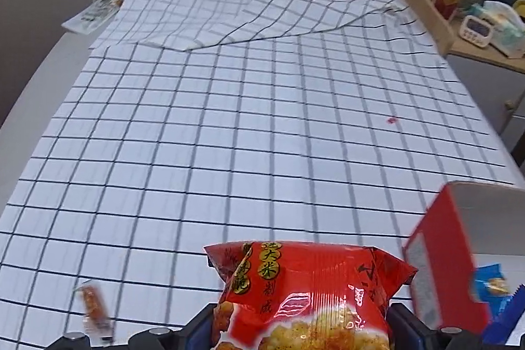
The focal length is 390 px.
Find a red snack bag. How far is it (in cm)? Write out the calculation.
Location: (299, 330)
Edge pixels: (212, 325), (389, 332)
Span in pixels = √((389 - 212)² + (332 - 325)²) = 177 px
Physical span ≈ 5.6 cm
Distance = focal length × physical span / span in pixels = 390 × 5.6 / 177 = 12.3 cm
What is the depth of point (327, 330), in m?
0.11
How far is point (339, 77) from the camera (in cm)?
61.7
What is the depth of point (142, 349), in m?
0.08
